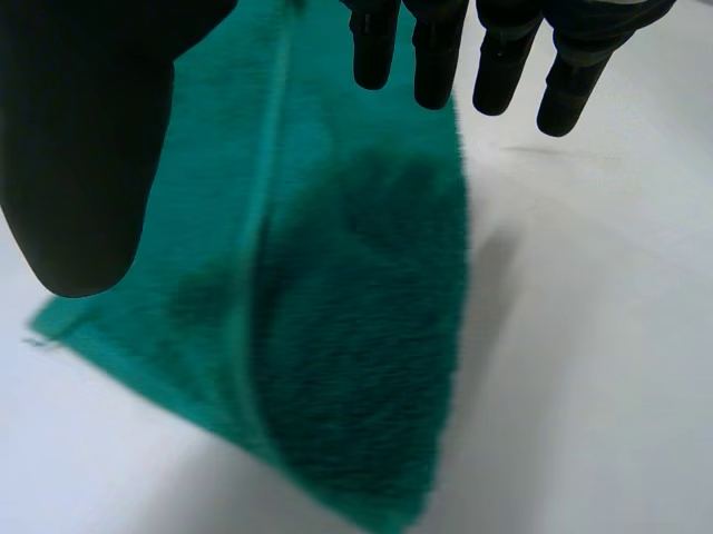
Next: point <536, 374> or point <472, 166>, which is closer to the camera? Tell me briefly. Of point <536, 374> and point <472, 166>, the camera is closer to point <536, 374>.
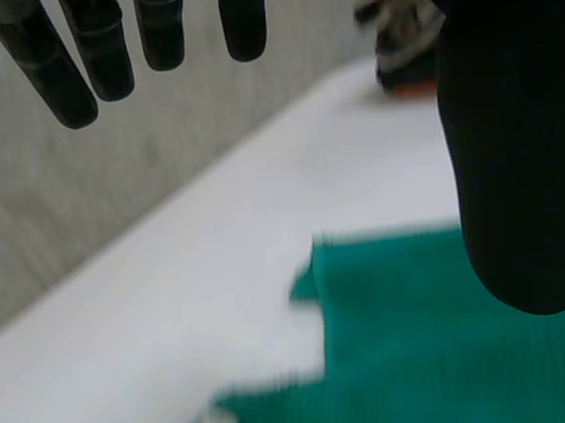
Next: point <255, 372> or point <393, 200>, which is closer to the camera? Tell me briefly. Of point <255, 372> and point <393, 200>, the camera is closer to point <255, 372>.
